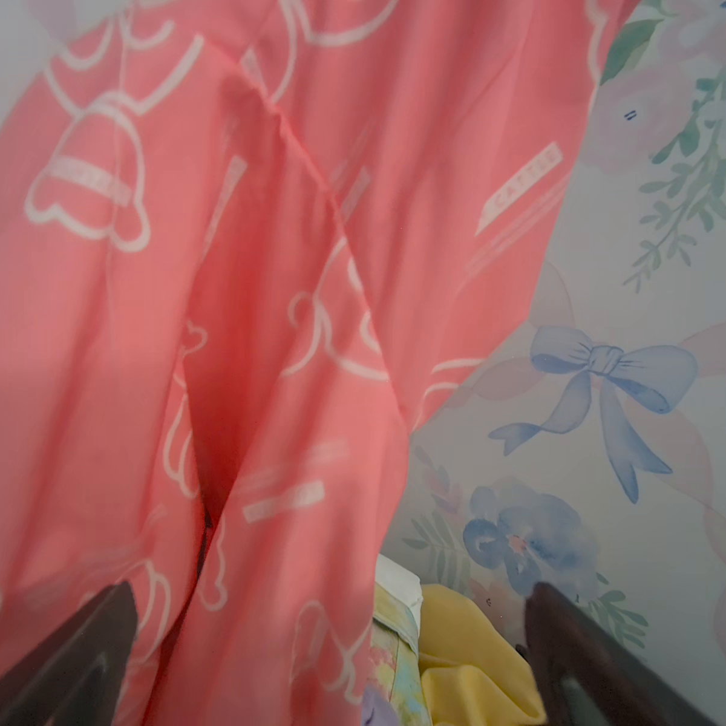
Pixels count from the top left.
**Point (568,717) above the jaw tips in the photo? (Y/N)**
N

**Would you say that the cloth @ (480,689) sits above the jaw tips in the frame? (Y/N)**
N

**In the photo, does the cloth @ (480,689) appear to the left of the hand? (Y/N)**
N

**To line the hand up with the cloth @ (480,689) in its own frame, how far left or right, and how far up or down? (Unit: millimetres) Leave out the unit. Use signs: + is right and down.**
145, 330

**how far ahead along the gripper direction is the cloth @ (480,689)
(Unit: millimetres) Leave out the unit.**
151

